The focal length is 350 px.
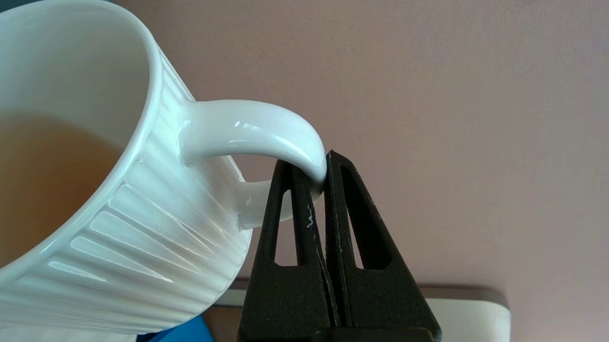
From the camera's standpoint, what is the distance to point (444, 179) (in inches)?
16.14

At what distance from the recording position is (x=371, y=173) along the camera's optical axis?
0.418 meters

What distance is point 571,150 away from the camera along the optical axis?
1.191ft

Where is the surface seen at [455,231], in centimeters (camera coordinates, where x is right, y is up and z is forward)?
(19.4, -7.8, 45.8)

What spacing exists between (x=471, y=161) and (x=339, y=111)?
158 mm

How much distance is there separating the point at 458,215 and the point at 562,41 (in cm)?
21.9

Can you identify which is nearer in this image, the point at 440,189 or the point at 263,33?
the point at 263,33

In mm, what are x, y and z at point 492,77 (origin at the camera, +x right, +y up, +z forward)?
(177, 88, 335)

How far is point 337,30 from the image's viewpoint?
0.324m

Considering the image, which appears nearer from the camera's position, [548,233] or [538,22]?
[538,22]

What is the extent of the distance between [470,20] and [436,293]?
1.311 ft

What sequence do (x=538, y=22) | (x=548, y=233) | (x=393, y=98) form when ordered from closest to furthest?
1. (x=538, y=22)
2. (x=393, y=98)
3. (x=548, y=233)

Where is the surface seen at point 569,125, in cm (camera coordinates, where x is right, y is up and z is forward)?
(25.8, 4.4, 34.8)

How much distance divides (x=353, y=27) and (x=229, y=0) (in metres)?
0.115

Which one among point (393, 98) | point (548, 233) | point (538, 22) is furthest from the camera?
point (548, 233)

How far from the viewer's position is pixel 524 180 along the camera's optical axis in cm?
39.7

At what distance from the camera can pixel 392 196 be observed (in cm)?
43.5

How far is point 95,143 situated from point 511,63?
342 millimetres

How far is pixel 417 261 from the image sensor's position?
1.668 ft

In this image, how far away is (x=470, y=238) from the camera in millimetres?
463

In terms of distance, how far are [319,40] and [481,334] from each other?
48.4 cm

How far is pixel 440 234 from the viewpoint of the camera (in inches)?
18.29

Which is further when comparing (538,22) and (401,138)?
(401,138)
